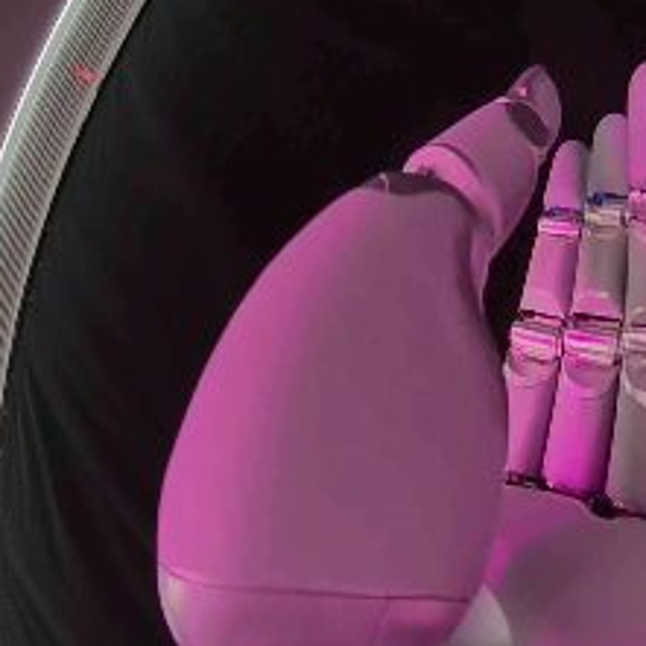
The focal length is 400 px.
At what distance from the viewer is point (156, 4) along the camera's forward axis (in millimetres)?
1226

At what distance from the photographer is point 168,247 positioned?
901 mm

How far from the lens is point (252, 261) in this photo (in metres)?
0.762

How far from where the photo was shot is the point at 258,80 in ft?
2.756

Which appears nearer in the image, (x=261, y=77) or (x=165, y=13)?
(x=261, y=77)

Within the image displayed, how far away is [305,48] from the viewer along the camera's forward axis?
0.784 metres

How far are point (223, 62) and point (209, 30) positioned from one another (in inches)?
6.28

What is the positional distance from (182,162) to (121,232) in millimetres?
246

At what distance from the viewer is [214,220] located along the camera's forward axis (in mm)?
834

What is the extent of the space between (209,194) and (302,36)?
0.341 metres

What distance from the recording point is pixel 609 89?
17.73 inches

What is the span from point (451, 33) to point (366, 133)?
0.217 meters

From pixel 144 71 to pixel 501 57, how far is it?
108.5cm

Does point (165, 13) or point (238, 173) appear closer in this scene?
point (238, 173)

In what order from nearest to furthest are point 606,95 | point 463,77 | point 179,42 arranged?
point 606,95, point 463,77, point 179,42

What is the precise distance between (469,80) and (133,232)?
0.848 meters

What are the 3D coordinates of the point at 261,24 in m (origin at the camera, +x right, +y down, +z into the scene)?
(-0.186, -0.566, 0.878)

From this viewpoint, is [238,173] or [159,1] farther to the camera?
[159,1]

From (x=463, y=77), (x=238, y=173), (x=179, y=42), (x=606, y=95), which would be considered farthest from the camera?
(x=179, y=42)

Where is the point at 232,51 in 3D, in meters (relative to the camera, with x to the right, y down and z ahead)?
(-0.259, -0.524, 0.915)

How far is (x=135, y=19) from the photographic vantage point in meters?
1.292

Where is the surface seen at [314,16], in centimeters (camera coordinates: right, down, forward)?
(-5.2, -53.7, 79.0)

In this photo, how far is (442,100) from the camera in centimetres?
60.0
